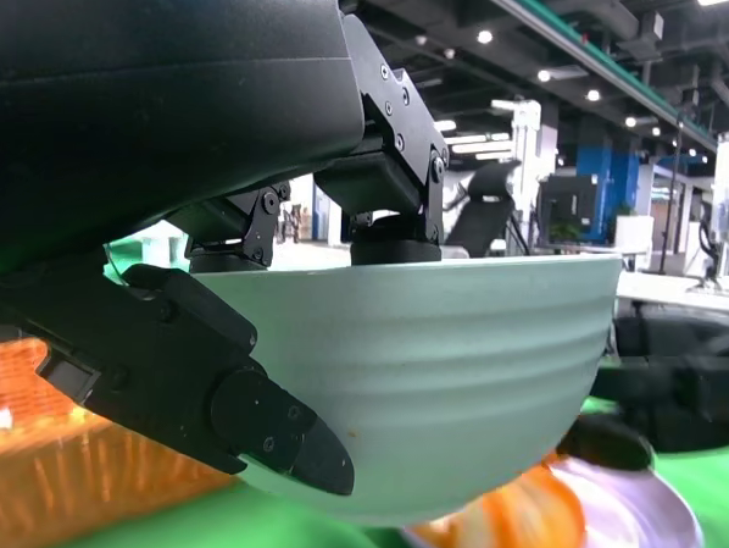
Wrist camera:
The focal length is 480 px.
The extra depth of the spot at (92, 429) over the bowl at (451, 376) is 164 millimetres.
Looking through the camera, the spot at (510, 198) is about 2195 millimetres away.
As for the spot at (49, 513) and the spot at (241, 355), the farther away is the spot at (49, 513).
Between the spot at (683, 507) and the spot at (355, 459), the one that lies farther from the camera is the spot at (683, 507).
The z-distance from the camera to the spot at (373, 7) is 4106 millimetres.
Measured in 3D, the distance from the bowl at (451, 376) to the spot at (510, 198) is 2222 millimetres.
